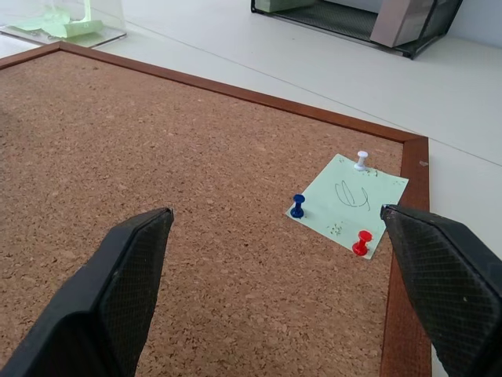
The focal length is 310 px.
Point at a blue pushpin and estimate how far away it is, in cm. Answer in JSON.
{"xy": [296, 212], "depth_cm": 17.3}
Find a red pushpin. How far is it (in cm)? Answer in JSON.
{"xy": [359, 247], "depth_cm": 15.7}
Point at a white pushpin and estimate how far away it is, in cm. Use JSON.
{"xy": [359, 166], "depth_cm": 21.1}
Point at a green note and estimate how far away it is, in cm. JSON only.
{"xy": [346, 198], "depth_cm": 18.8}
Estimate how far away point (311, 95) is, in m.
0.320
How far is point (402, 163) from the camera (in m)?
0.220
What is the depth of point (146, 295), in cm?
7.8
